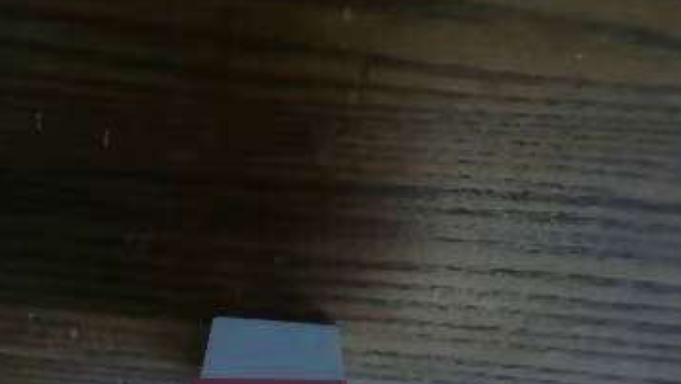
**Question:** Estimate the real-world distance between pixel (641, 275) and pixel (277, 121). No need to be exact.
**Answer:** roughly 8 cm

**Question:** how far is pixel (499, 217) from pixel (655, 363) in real life
No need to be exact.
**Answer:** roughly 5 cm

**Question:** Quick one: depth of pixel (499, 217)? No need to be exact.
**Answer:** roughly 12 cm

**Question:** So how far away from us is pixel (643, 323) in this picture? No need to be exact.
**Answer:** roughly 13 cm

**Question:** Estimate depth: pixel (277, 121). No need to be exact.
**Answer:** roughly 12 cm

